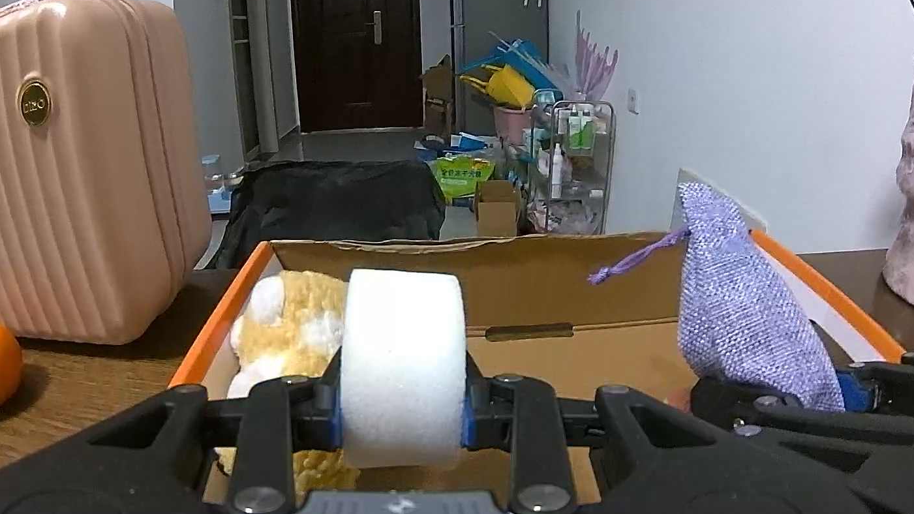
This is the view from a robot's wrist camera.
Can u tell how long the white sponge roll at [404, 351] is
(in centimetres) Around 5.1 cm.
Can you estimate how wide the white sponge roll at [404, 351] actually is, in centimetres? Around 2.9 cm.
